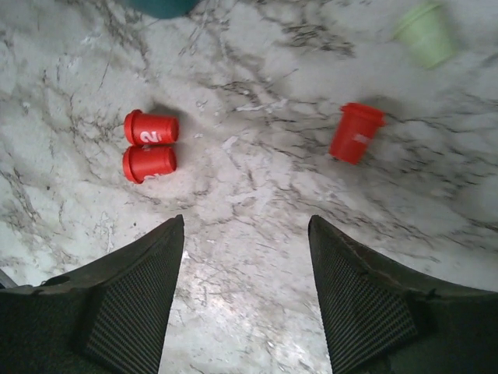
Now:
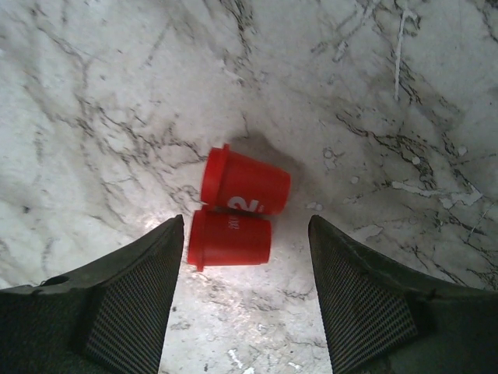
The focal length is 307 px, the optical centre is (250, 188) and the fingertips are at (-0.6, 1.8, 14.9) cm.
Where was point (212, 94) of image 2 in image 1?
[135, 92]
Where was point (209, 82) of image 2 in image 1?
[132, 86]
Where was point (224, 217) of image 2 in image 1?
[141, 148]
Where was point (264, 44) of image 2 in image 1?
[156, 58]
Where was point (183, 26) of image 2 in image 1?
[115, 62]
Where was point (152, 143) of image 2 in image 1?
[109, 128]
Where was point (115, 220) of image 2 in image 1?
[95, 179]
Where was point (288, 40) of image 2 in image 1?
[167, 52]
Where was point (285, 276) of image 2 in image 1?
[192, 183]
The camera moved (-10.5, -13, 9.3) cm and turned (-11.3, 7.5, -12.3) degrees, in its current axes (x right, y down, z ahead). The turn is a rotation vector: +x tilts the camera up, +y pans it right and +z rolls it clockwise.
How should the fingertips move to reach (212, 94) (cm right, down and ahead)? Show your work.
In image 1: (135, 92)
Lens distortion: small
Corrected for the turn = (135, 92) rotated by (11.3, -7.5, 12.3) degrees = (107, -20)
Disparity in y = -20 − 94 = -114 px
Pixels from centre = -20 − 188 = -208 px
Depth = (focal length × move down − pixels from centre × move ahead) / disparity = (307 × (-13) − (-208) × 9.3) / (-114) = (-3991 − (-1934.4)) / (-114) = -2056.6 / (-114) = 18.0 cm
Right of the camera = (x − centre x) × depth / focal length = (212 − 250) × 18.0 / 307 = -2.2 cm
Down from the camera = (y − centre y) × depth / focal length = (94 − 188) × 18.0 / 307 = -5.5 cm
Offset = (right, down, depth) − fingertips = (-2.2, -5.5, 18.0) − (-0.6, 1.8, 14.9) = (-1.6, -7.3, 3.1) cm
If I closed now, would that point be between the fingertips? no
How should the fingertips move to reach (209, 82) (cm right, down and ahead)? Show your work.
In image 1: (132, 86)
Lens distortion: small
Corrected for the turn = (132, 86) rotated by (11.3, -7.5, 12.3) degrees = (104, -28)
Disparity in y = -28 − 82 = -110 px
Pixels from centre = -28 − 188 = -216 px
Depth = (focal length × move down − pixels from centre × move ahead) / disparity = (307 × (-13) − (-216) × 9.3) / (-110) = (-3991 − (-2008.8)) / (-110) = -1982.2 / (-110) = 18.0 cm
Right of the camera = (x − centre x) × depth / focal length = (209 − 250) × 18.0 / 307 = -2.4 cm
Down from the camera = (y − centre y) × depth / focal length = (82 − 188) × 18.0 / 307 = -6.2 cm
Offset = (right, down, depth) − fingertips = (-2.4, -6.2, 18.0) − (-0.6, 1.8, 14.9) = (-1.8, -8.0, 3.1) cm
If I closed now, would that point be between the fingertips? no
